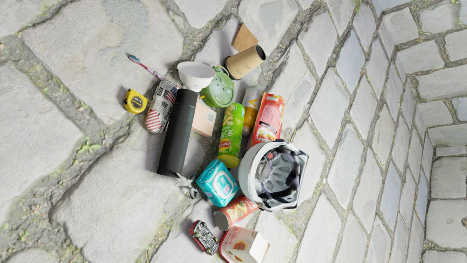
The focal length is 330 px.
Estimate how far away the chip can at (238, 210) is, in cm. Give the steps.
Opposite edges: (215, 225), (250, 200)
Actual size parallel to the image plane: about 14.1 cm
Size in the image = sqrt((250 - 215)^2 + (225 - 200)^2) = 43 px
Distance from the camera = focal length * actual size / size in the image = 330 * 14.1 / 43 = 108.2 cm
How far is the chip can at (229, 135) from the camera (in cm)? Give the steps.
Opposite edges: (235, 102), (227, 168)
Actual size parallel to the image plane: about 21.4 cm
Size in the image = sqrt((235 - 227)^2 + (168 - 102)^2) = 66 px
Distance from the camera = focal length * actual size / size in the image = 330 * 21.4 / 66 = 107.0 cm
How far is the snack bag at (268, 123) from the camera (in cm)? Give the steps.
Opposite edges: (267, 92), (250, 147)
Actual size parallel to the image plane: about 19.9 cm
Size in the image = sqrt((267 - 250)^2 + (147 - 92)^2) = 58 px
Distance from the camera = focal length * actual size / size in the image = 330 * 19.9 / 58 = 113.2 cm
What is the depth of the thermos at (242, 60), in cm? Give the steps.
Opposite edges: (228, 71), (263, 50)
Actual size parallel to the image plane: about 14.4 cm
Size in the image = sqrt((263 - 228)^2 + (71 - 50)^2) = 41 px
Distance from the camera = focal length * actual size / size in the image = 330 * 14.4 / 41 = 115.9 cm
